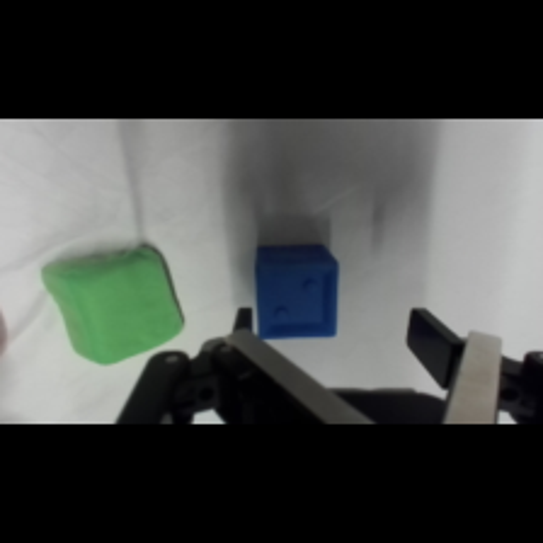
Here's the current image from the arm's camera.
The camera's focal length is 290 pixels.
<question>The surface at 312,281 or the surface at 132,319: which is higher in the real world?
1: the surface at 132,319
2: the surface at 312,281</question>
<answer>2: the surface at 312,281</answer>
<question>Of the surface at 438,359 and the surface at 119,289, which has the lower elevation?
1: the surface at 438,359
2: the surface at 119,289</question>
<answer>2: the surface at 119,289</answer>
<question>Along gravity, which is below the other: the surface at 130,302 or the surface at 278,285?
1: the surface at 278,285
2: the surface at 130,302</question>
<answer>2: the surface at 130,302</answer>
